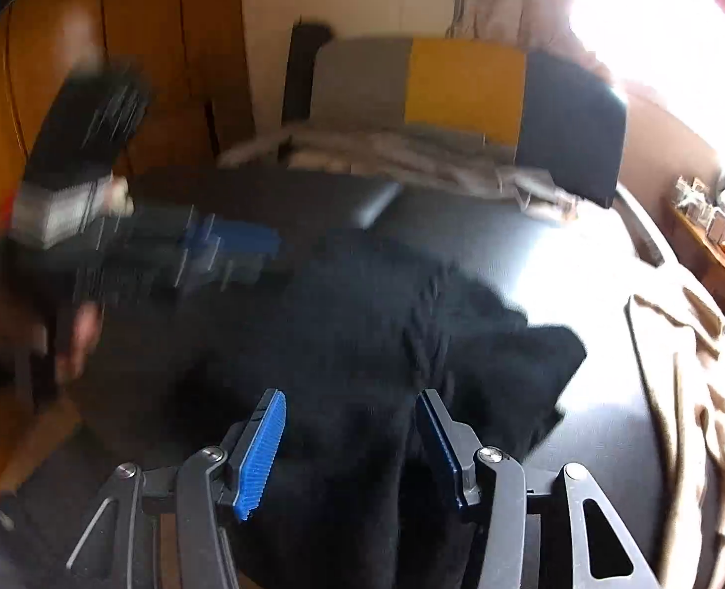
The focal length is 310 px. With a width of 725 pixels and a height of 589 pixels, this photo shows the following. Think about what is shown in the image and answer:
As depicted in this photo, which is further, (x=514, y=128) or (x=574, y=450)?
(x=514, y=128)

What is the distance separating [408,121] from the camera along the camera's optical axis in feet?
2.934

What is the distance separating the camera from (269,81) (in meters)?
1.225

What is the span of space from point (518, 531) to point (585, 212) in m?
0.888

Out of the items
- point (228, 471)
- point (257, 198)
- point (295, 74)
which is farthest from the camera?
point (295, 74)

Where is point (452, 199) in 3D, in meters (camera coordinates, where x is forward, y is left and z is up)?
(0.483, -0.151, 0.160)

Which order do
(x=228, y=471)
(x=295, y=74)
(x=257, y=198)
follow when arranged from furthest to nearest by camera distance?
1. (x=295, y=74)
2. (x=257, y=198)
3. (x=228, y=471)

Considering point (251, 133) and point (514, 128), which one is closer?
point (514, 128)

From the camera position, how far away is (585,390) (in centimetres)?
22.2

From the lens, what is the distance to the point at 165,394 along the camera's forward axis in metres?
0.213

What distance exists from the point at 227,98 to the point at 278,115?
28.9cm

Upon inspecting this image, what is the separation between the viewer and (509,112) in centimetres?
75.7

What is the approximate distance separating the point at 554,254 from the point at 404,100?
2.573 ft

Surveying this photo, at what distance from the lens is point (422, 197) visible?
1.587ft

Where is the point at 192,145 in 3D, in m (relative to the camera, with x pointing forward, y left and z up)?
(1.064, 0.721, 0.661)

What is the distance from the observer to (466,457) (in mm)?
77

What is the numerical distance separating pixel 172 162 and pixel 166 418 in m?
1.211

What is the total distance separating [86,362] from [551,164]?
1.166 meters

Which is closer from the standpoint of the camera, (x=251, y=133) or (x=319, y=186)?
(x=319, y=186)

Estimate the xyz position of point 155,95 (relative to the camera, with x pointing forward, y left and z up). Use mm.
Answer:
(800, 789, 804)

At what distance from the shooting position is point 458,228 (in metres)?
0.411

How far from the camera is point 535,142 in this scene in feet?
2.516

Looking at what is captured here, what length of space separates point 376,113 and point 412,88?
15.7cm
